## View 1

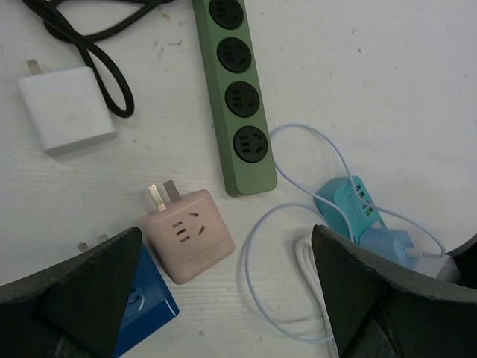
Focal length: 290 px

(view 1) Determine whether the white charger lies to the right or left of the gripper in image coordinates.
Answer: left
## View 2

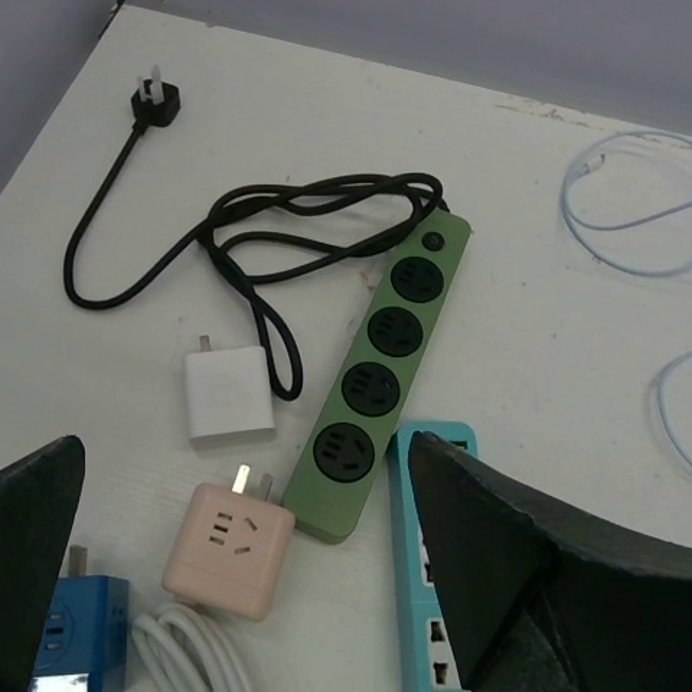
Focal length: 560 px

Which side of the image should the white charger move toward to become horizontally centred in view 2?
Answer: right
